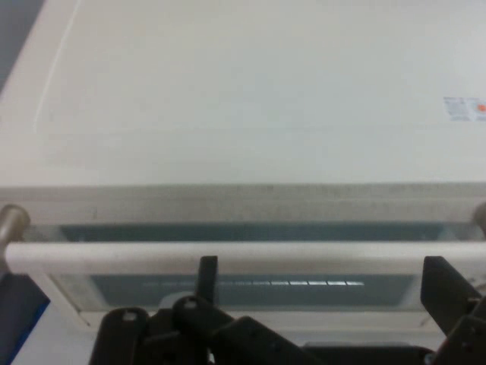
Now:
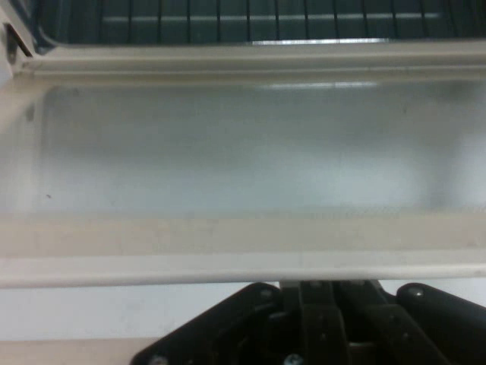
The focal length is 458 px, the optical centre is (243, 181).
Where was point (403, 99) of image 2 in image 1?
[342, 340]
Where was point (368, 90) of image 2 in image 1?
[319, 332]
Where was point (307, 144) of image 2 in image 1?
out of view
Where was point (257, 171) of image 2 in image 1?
out of view
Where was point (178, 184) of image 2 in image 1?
out of view
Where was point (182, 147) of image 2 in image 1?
out of view
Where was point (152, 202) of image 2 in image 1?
out of view
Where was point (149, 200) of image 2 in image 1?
out of view
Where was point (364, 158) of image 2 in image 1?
out of view
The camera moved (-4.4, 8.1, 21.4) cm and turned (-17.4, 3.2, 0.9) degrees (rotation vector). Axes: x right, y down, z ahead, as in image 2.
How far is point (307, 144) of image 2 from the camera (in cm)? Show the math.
Same point in image 1: out of view, so can't triangulate
Depth ≈ 37.1 cm
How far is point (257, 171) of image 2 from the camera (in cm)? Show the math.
Same point in image 1: out of view, so can't triangulate
Depth ≈ 36.3 cm
